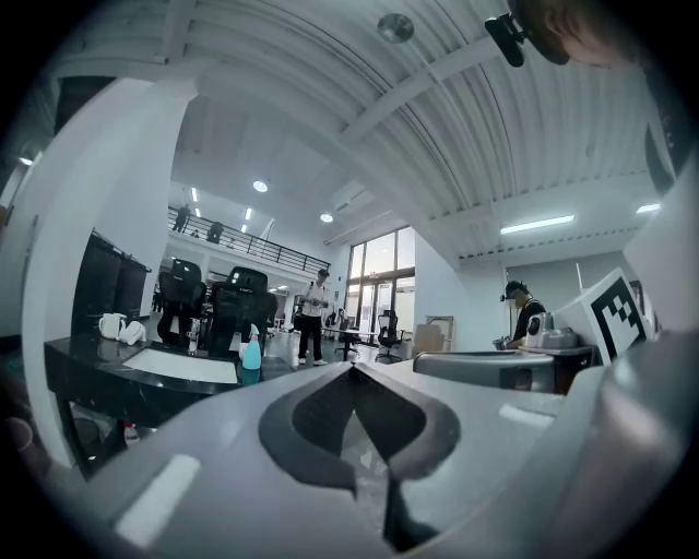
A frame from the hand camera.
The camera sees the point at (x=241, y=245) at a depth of 216.3 in.
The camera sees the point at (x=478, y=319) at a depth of 121.7 in.
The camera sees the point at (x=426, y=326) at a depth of 152.2 in.
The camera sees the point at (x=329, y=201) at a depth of 231.8 in.
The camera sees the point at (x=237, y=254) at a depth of 195.6 in.
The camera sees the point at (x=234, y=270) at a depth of 44.5 in.
